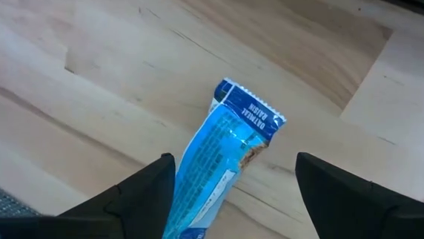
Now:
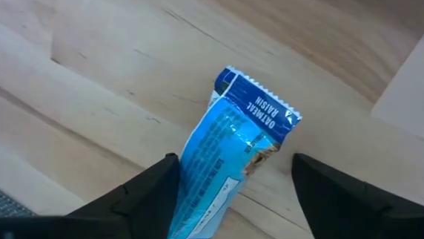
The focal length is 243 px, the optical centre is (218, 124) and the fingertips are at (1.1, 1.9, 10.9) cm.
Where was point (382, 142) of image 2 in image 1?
[350, 140]
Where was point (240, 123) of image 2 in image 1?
[236, 125]
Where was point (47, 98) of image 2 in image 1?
[59, 103]
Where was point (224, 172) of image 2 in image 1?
[223, 165]
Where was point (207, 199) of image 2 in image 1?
[209, 188]
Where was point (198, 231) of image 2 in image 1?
[199, 219]
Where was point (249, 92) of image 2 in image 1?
[244, 100]
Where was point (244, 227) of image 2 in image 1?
[237, 216]
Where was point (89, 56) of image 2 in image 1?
[102, 67]
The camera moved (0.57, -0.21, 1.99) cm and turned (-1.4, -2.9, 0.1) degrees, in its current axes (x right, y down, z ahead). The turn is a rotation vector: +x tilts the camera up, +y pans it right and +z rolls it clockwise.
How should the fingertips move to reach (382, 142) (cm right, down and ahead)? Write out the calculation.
In image 1: (350, 140)
Lens distortion: small
Without the rotation = (350, 140) rotated by (1.4, 2.9, -0.1) degrees = (366, 134)
Shift in x = 366 - 382 = -16 px
Pixels from centre = 366 - 218 = 148 px
Depth = (focal length * move right - pixels from centre * move ahead) / shift = (243 * 0.57 - 148 * 1.99) / (-16) = (138.51 - 294.52) / (-16) = -156.01 / (-16) = 9.8 cm
Right of the camera = (x - centre x) * depth / focal length = (382 - 218) * 9.8 / 243 = 6.6 cm
Down from the camera = (y - centre y) * depth / focal length = (142 - 124) * 9.8 / 243 = 0.7 cm
From the fingertips = (right, down, depth) - fingertips = (6.6, 0.7, 9.8) - (1.1, 1.9, 10.9) = (5.5, -1.2, -1.1) cm
If I closed now, would that point be between the fingertips? no
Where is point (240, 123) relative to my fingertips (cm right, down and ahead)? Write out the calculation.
In image 1: (236, 125)
Lens distortion: small
Without the rotation = (236, 125) rotated by (1.4, 2.9, -0.1) degrees = (248, 119)
Shift in x = 248 - 240 = 8 px, too small to triangulate
Depth ≈ 9.3 cm
Right of the camera = (x - centre x) * depth / focal length = (240 - 218) * 9.3 / 243 = 0.8 cm
Down from the camera = (y - centre y) * depth / focal length = (123 - 124) * 9.3 / 243 = 0.0 cm
From the fingertips = (right, down, depth) - fingertips = (0.8, 0.0, 9.3) - (1.1, 1.9, 10.9) = (-0.3, -1.9, -1.6) cm
If I closed now, would that point be between the fingertips? no
